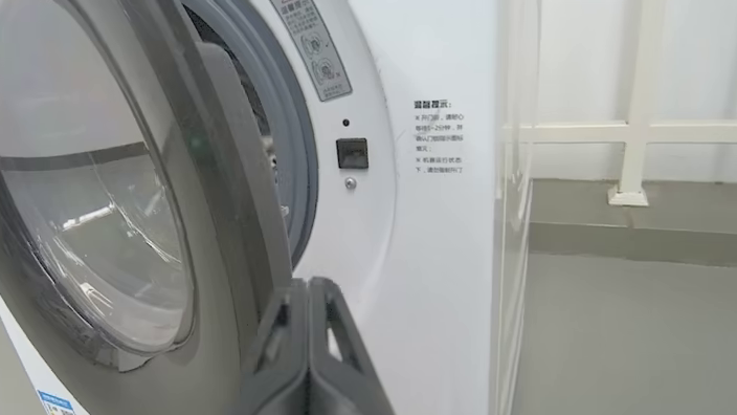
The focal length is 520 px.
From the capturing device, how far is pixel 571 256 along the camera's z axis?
3.931ft

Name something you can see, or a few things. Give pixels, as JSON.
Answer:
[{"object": "door", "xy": [39, 149]}]

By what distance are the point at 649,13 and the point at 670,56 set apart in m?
0.143

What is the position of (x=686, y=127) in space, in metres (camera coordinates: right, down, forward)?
(0.658, -0.164, 1.195)

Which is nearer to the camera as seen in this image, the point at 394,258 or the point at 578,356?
the point at 394,258

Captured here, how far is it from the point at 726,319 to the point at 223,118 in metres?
1.035

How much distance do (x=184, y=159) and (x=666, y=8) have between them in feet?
4.089

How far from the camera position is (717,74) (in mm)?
1196

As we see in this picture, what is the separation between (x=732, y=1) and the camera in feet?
3.763

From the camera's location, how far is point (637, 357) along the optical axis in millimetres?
876

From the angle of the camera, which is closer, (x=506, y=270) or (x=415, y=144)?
(x=415, y=144)

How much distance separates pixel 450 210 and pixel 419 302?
0.078 metres

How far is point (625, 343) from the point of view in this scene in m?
0.914

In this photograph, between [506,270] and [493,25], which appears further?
[506,270]

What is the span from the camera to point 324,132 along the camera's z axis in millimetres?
384

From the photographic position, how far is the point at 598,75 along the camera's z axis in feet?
4.088

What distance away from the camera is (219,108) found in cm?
20.8

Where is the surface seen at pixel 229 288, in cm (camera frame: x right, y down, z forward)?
(-6.2, 3.6, 22.0)
